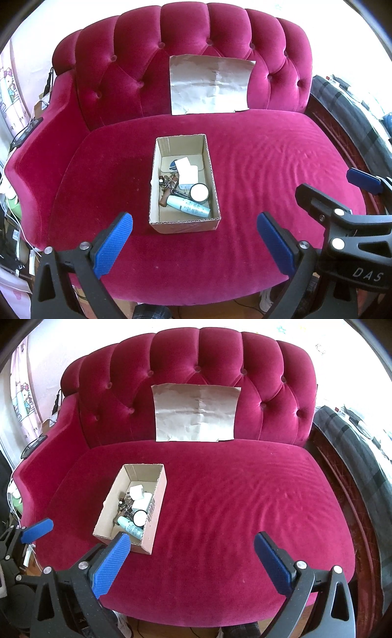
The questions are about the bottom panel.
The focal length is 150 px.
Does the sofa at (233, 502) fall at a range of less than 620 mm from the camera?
Yes
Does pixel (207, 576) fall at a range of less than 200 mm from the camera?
No
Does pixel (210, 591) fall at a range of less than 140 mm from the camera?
No
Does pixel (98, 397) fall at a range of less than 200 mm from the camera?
No
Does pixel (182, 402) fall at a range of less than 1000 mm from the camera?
Yes
